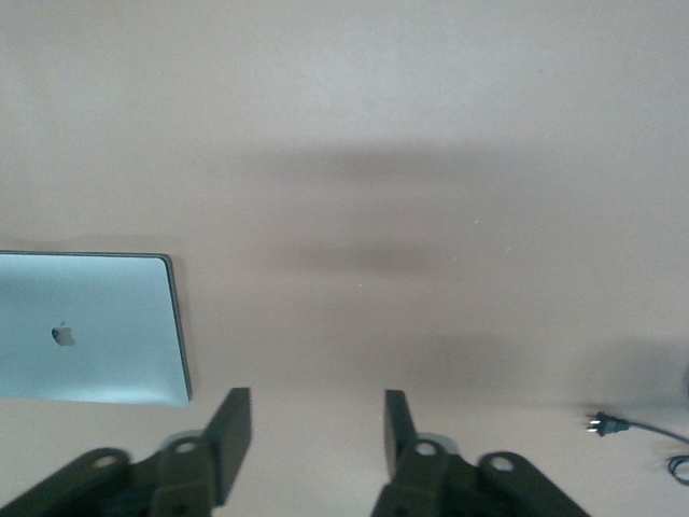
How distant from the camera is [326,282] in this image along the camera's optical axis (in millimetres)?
492

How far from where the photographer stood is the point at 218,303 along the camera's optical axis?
51.1 cm

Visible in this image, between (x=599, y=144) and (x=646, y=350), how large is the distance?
0.256 metres

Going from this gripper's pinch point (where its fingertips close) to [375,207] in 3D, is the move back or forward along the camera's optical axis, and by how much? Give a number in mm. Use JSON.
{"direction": "forward", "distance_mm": 295}

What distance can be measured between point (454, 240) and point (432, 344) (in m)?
0.133

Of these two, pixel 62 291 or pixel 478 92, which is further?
pixel 62 291

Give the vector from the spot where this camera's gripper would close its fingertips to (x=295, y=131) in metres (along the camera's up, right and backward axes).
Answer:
(0.195, -0.044, -0.275)

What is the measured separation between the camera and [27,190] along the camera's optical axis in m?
0.481

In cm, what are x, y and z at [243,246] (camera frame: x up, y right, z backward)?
(1.6, -12.0, -48.4)

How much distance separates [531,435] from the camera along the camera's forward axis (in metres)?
0.541

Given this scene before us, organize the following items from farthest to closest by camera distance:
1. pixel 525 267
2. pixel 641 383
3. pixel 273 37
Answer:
pixel 641 383, pixel 525 267, pixel 273 37

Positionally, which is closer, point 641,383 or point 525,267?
point 525,267

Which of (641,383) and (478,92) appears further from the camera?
(641,383)

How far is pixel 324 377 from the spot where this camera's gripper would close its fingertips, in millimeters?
382

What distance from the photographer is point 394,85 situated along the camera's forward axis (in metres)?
0.417

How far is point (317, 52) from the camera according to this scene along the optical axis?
0.412 m

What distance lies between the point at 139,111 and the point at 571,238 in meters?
0.488

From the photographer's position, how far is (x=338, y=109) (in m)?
0.428

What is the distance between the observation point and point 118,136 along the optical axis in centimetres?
45.3

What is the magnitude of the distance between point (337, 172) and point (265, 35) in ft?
0.500

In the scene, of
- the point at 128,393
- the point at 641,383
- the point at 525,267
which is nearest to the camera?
the point at 525,267

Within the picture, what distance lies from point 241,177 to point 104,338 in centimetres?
28.1

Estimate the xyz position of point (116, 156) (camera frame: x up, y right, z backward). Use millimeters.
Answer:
(115, -257, -461)

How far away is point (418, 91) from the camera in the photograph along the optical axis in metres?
0.417

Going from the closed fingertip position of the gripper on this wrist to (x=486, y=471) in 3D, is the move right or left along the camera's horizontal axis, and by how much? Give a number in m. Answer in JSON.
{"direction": "right", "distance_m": 0.046}

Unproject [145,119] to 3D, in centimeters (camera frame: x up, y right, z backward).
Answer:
(15.2, -21.7, -44.5)

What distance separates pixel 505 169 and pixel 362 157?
151 millimetres
